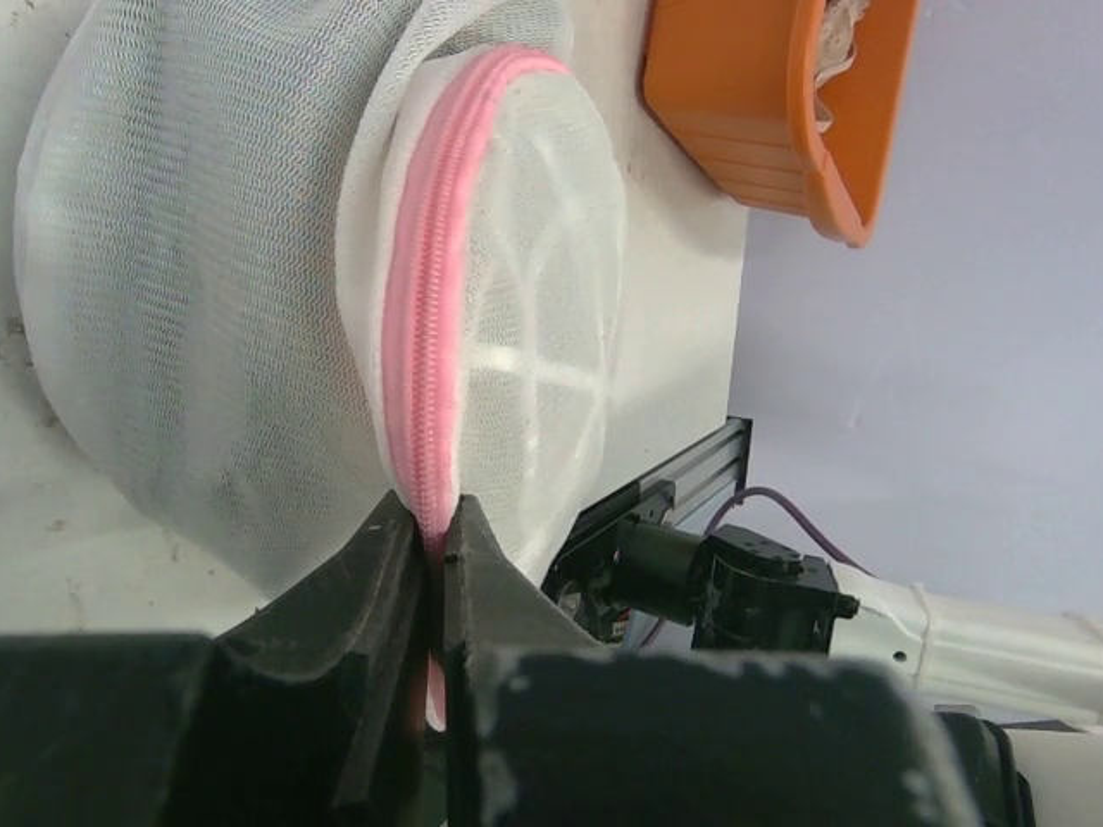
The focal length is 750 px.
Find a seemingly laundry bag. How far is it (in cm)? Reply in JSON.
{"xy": [321, 216], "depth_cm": 13.5}
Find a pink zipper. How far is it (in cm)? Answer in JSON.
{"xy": [431, 224], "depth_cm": 11.8}
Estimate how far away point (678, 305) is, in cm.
56.4
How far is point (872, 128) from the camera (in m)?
0.58
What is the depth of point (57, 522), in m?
0.21
